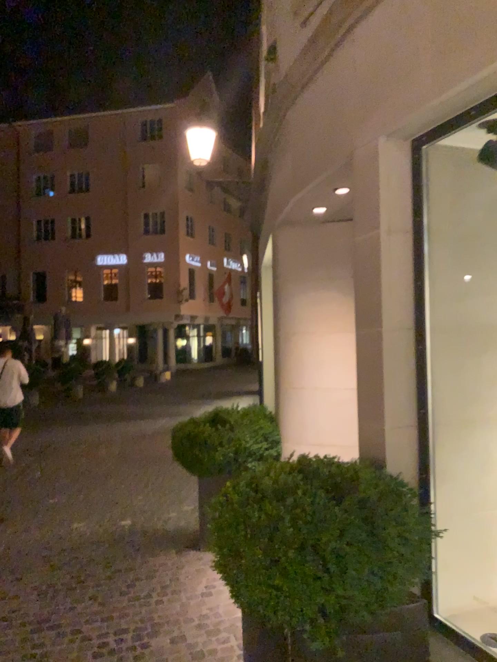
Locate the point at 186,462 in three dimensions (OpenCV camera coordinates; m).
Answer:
(-0.51, 1.16, 4.61)

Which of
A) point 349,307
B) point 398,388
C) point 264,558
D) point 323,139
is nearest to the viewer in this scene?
point 264,558

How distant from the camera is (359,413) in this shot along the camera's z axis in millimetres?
2592

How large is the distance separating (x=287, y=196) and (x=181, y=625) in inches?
111

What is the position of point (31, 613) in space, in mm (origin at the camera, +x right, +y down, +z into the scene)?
(-1378, 1843, 3539)

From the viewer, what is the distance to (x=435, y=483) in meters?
2.75

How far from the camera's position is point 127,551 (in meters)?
4.53

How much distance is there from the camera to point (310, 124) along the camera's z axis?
10.8 ft

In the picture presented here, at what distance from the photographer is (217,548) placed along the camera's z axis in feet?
7.14

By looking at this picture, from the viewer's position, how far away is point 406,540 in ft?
7.10

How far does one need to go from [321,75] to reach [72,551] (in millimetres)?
4007

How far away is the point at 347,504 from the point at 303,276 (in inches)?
105

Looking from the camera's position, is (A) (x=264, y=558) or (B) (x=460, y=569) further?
(B) (x=460, y=569)

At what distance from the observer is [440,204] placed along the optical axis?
280cm

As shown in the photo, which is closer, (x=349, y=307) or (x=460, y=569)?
(x=460, y=569)

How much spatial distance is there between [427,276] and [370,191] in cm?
50

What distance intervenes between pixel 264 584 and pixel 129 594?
2.10 m

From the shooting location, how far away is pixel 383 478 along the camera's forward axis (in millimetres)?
2316

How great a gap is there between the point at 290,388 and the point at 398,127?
2.57 metres

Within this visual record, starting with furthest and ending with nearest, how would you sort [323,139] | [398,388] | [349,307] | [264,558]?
1. [349,307]
2. [323,139]
3. [398,388]
4. [264,558]

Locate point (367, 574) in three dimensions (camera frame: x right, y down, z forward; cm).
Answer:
(45, 94, 208)

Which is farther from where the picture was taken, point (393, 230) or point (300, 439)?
point (300, 439)

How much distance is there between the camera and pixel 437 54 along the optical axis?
85.7 inches
